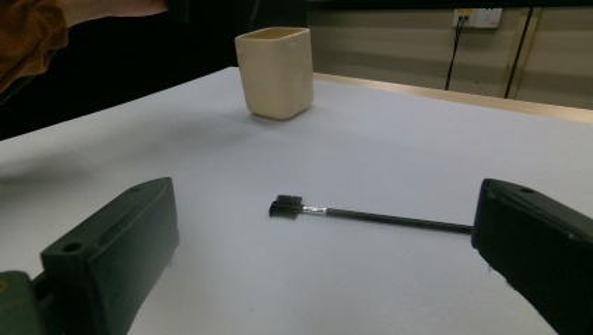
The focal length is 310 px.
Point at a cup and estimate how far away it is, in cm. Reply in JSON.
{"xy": [274, 59], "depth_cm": 37.5}
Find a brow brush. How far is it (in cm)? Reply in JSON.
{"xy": [287, 205], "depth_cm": 26.6}
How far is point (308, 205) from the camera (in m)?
0.269
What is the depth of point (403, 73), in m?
1.505
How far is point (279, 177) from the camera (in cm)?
31.0
